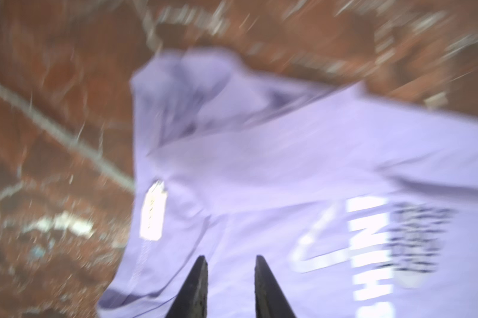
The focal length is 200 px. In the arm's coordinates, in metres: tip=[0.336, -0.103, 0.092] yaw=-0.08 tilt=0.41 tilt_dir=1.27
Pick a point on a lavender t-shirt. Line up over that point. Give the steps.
Lavender t-shirt: pixel (354, 186)
Spot straight below the gripper: (219, 210)
Error right in the picture ≈ 0.123 m
Error up in the picture ≈ 0.018 m
Picture right, in the arm's axes = (cos(yaw), sin(yaw)) = (cos(-0.08), sin(-0.08)) = (0.997, -0.080)
Picture up, in the arm's axes = (-sin(yaw), cos(yaw)) = (0.080, 0.997)
Move = error right · picture right + error up · picture up = 0.123 · (0.997, -0.080) + 0.018 · (0.080, 0.997) = (0.124, 0.008) m
New position = tip + move = (0.336, -0.103) + (0.124, 0.008) = (0.460, -0.095) m
Distance to move = √(0.124² + 0.008²) = 0.124 m
Lined up before moving (within 0.02 m)? 0.124 ≥ 0.02, so no
